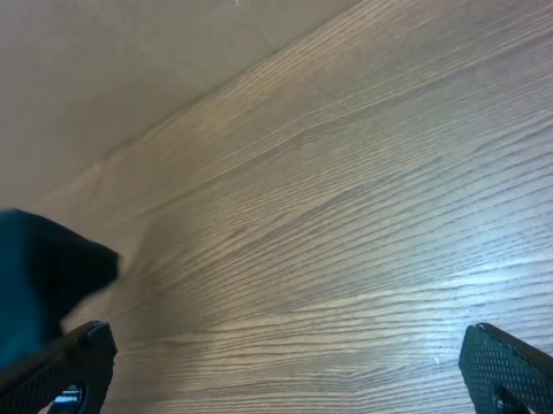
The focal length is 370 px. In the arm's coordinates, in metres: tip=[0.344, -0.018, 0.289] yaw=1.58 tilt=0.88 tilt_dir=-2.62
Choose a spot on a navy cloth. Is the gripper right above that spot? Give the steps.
Navy cloth: pixel (12, 269)
Where the gripper would land: (455, 328)
Gap right in the image ≈ -0.340 m
Gap up in the image ≈ 0.049 m
Image right, in the arm's axes = (cos(yaw), sin(yaw)) = (cos(1.58), sin(1.58)) = (-0.009, 1.000)
Image up, in the arm's axes = (-sin(yaw), cos(yaw)) = (-1.000, -0.009)
Move = gap right × image right + gap up × image up = -0.340 × (-0.009, 1.000) + 0.049 × (-1.000, -0.009) = (-0.046, -0.340) m
New position = tip + move = (0.344, -0.018) + (-0.046, -0.340) = (0.298, -0.358) m
Distance to move = √((-0.046)² + (-0.340)²) = 0.343 m
Lined up (within 0.02 m)? 0.343 ≥ 0.02, so no
